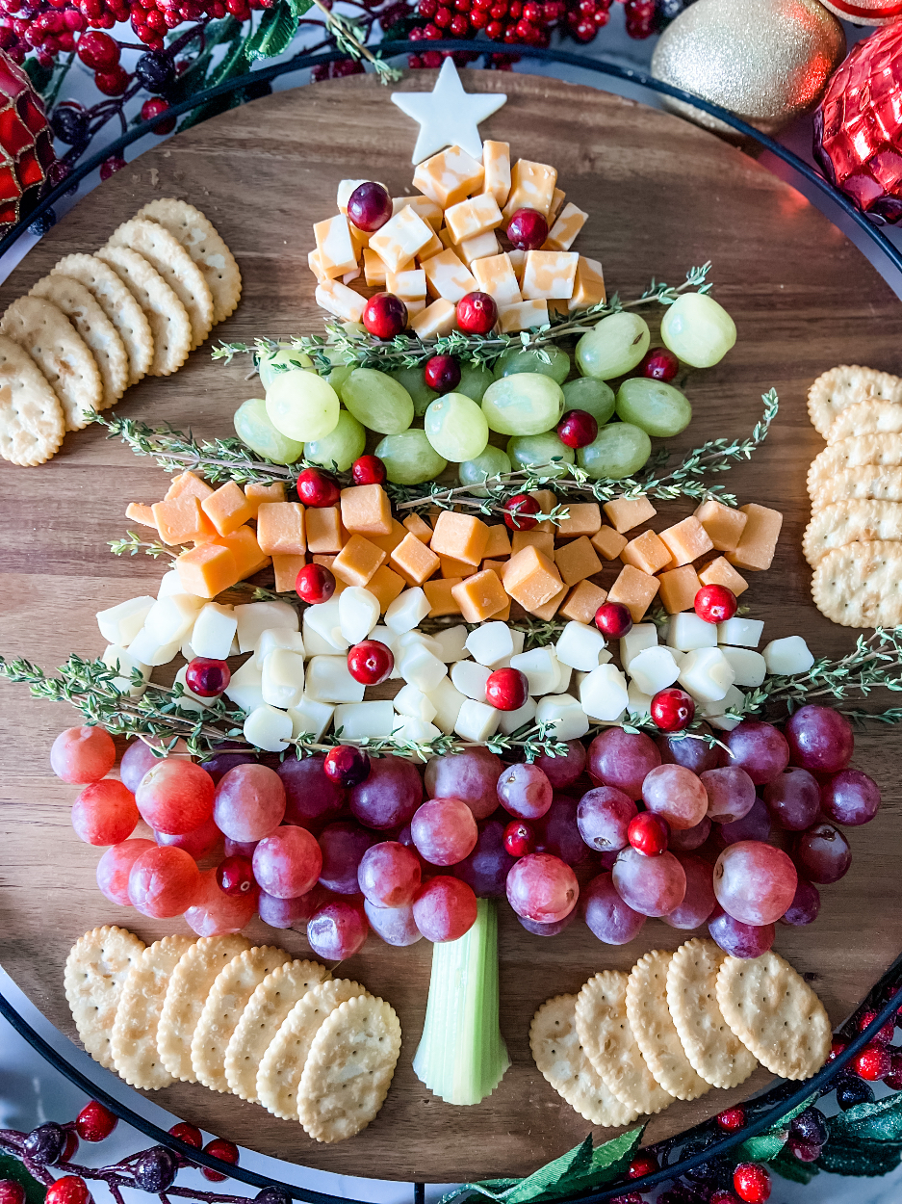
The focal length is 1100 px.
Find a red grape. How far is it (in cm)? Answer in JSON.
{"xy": [249, 802], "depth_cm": 34.4}
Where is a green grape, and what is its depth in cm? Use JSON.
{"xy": [615, 452], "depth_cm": 37.4}
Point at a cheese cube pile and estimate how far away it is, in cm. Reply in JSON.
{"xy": [459, 247], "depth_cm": 38.4}
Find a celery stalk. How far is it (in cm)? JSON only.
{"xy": [464, 1015], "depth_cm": 36.1}
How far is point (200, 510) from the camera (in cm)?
36.8
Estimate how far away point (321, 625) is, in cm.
37.0
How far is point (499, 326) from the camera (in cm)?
38.1
